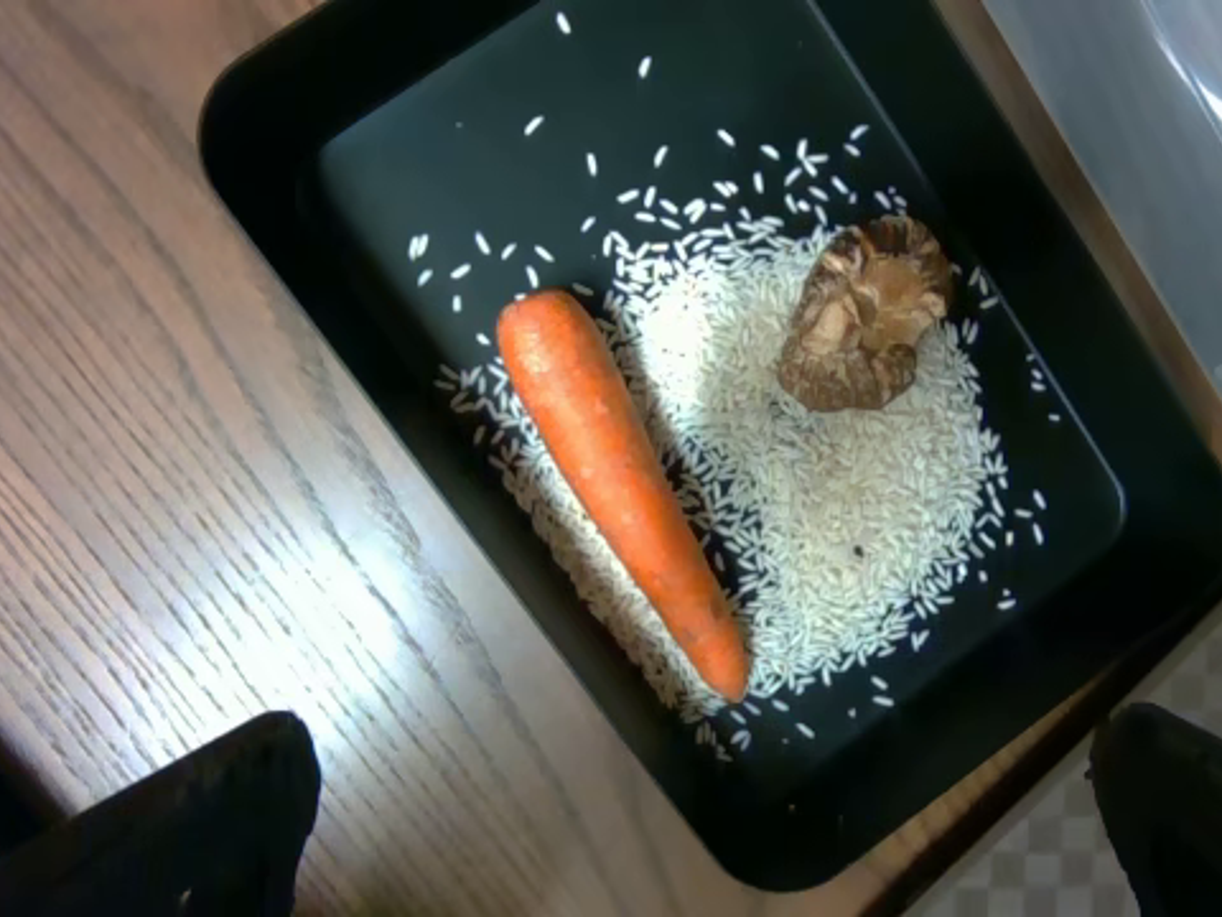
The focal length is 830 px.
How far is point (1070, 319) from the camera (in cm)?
25.8
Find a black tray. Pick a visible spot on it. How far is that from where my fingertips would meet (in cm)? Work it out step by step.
Where the fingertips would meet: at (701, 752), depth ≈ 9.5 cm
Black tray: at (365, 149), depth ≈ 24.6 cm
Forward = object depth − fingertip depth = 24.6 − 9.5 = 15.1 cm
Right of the fingertips ≈ -10.2 cm
Down from the fingertips ≈ -12.7 cm
Distance = √(forward² + right² + down²) = √(15.1² + (-10.2)² + (-12.7)²) = 22.2 cm
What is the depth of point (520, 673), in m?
0.263
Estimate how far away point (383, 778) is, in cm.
26.0
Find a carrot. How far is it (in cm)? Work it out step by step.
Pixel: (553, 347)
Opposite edges: (527, 300), (724, 694)
Size in pixels = √((724 − 527)² + (694 − 300)²) = 441 px
Real size ≈ 13.2 cm
Distance from the camera = focal length × real size / size in pixels = 830 × 13.2 / 441 = 24.8 cm
